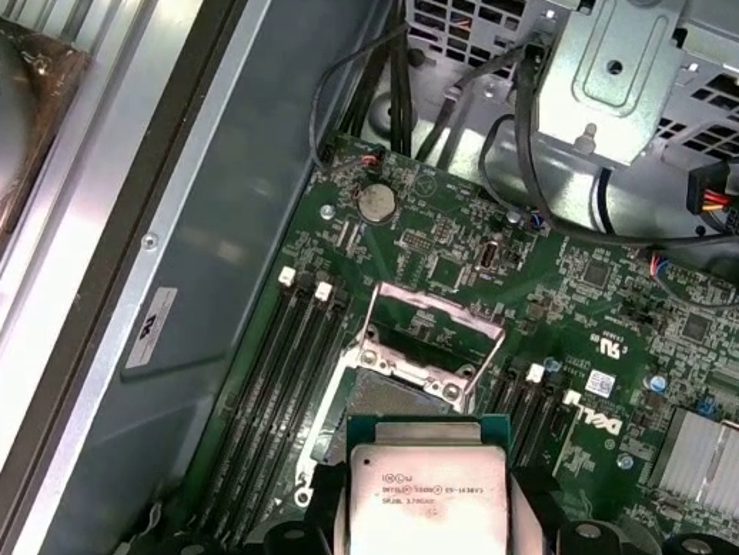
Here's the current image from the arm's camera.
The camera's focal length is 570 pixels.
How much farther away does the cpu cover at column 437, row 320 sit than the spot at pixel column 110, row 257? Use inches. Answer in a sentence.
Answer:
With the spot at pixel column 110, row 257 set to zero depth, the cpu cover at column 437, row 320 sits at 5.5 inches.
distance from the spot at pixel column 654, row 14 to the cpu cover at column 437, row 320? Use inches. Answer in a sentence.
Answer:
Taking depth into account, the spot at pixel column 654, row 14 and the cpu cover at column 437, row 320 are 6.8 inches apart.
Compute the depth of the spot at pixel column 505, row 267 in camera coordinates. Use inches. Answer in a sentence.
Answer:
The z-distance from the camera to the spot at pixel column 505, row 267 is 11.8 inches.
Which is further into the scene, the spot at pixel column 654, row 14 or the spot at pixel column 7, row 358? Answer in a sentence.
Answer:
Of the two, the spot at pixel column 654, row 14 and the spot at pixel column 7, row 358, the farther is the spot at pixel column 7, row 358.
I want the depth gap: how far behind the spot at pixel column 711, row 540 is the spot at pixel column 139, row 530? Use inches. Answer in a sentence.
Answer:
Taking the spot at pixel column 711, row 540 as the reference, the spot at pixel column 139, row 530 is farther away by 7.1 inches.
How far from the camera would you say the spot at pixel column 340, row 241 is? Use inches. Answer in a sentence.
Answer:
The depth of the spot at pixel column 340, row 241 is 12.1 inches.
